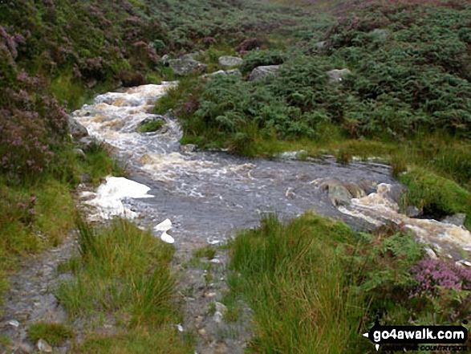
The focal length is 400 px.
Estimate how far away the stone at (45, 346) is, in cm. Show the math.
Endpoints: (38, 340), (51, 352)
Physical span ≈ 17.4 cm
Apparent span = √((51 − 38)² + (352 − 340)²) = 18 px
Distance from the camera = focal length × physical span / apparent span = 400 × 17.4 / 18 = 386.7 cm
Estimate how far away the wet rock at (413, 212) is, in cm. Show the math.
Endpoints: (405, 211), (422, 211)
Physical span ≈ 34.6 cm
Apparent span = 422 − 405 = 17 px
Distance from the camera = focal length × physical span / apparent span = 400 × 34.6 / 17 = 814.1 cm
